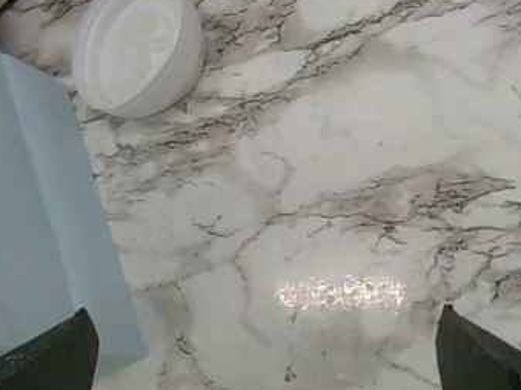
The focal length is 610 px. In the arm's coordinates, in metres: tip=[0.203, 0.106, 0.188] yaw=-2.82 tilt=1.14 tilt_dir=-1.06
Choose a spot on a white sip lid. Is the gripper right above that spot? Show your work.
White sip lid: at (139, 54)
Spot straight below the gripper: (407, 364)
Offset right in the picture ≈ -0.155 m
Offset up in the picture ≈ 0.199 m
Picture right, in the arm's axes = (cos(yaw), sin(yaw)) = (cos(-2.82), sin(-2.82)) = (-0.949, -0.316)
Picture up, in the arm's axes = (-sin(yaw), cos(yaw)) = (0.316, -0.949)
Move = offset right × picture right + offset up × picture up = -0.155 × (-0.949, -0.316) + 0.199 × (0.316, -0.949) = (0.210, -0.140) m
Target = tip + move = (0.203, 0.106) + (0.210, -0.140) = (0.413, -0.034) m
Length of the move = √(0.210² + (-0.140)²) = 0.252 m
Lined up (within 0.02 m)? 0.252 ≥ 0.02, so no
